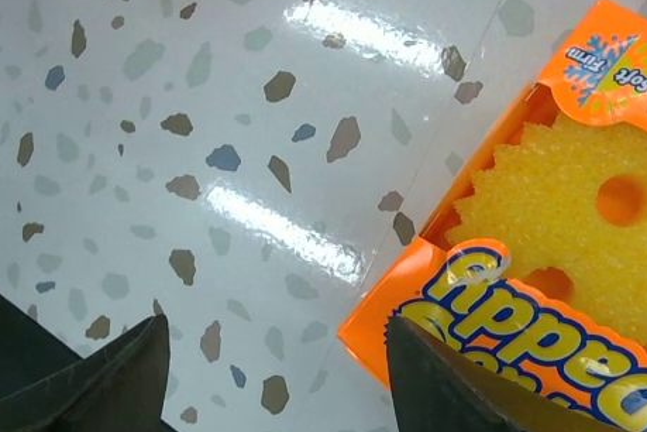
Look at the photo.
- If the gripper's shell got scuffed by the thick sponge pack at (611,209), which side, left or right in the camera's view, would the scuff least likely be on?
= left
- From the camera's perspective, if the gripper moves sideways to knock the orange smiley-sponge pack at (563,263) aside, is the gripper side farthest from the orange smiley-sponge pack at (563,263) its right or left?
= left
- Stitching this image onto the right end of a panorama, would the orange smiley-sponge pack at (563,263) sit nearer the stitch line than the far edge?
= no
